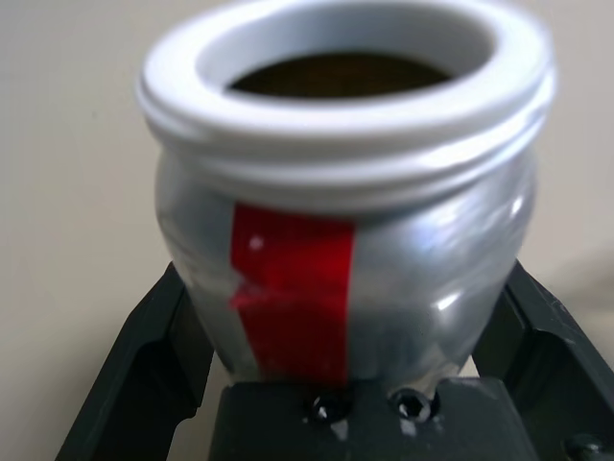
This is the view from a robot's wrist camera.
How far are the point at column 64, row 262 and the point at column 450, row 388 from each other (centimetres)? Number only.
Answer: 16.2
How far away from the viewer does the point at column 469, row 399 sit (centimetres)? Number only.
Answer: 6.0
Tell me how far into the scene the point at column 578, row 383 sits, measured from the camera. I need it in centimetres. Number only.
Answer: 6.5
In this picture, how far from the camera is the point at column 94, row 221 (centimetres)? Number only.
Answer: 17.6
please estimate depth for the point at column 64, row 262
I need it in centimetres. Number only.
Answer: 16.0
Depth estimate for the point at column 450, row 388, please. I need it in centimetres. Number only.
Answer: 6.2
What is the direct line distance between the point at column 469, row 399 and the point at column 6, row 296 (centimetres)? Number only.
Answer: 17.4
